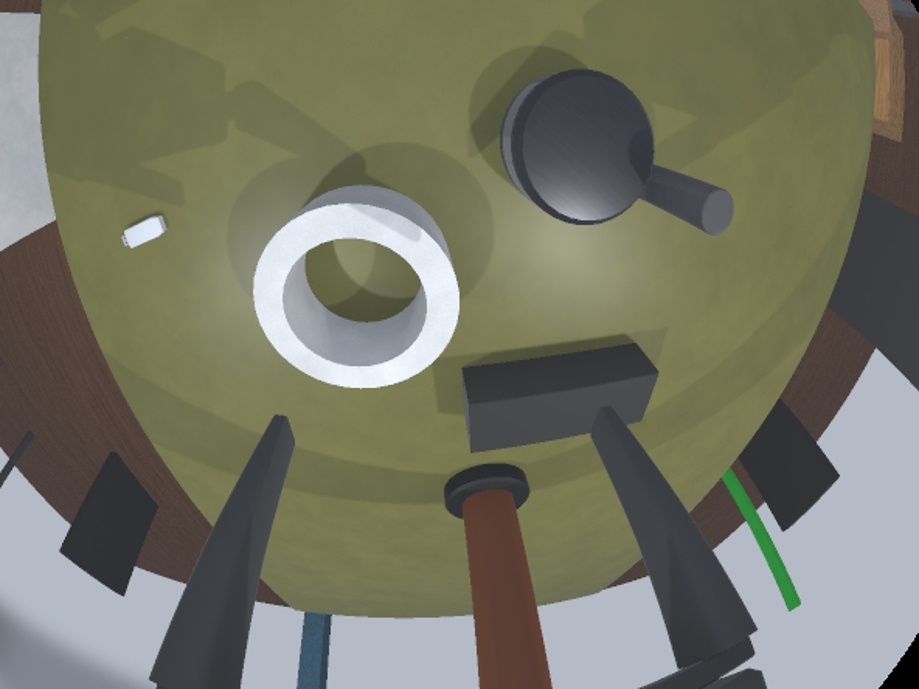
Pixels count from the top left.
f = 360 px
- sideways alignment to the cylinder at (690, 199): right: 12 cm
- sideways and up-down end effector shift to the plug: left: 19 cm and up: 4 cm
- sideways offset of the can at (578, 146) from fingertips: right: 7 cm
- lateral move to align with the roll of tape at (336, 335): left: 6 cm
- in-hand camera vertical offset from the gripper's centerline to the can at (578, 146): up: 8 cm
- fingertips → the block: 15 cm
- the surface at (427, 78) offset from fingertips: left: 0 cm, up: 11 cm and forward: 13 cm
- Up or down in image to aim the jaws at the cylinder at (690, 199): up
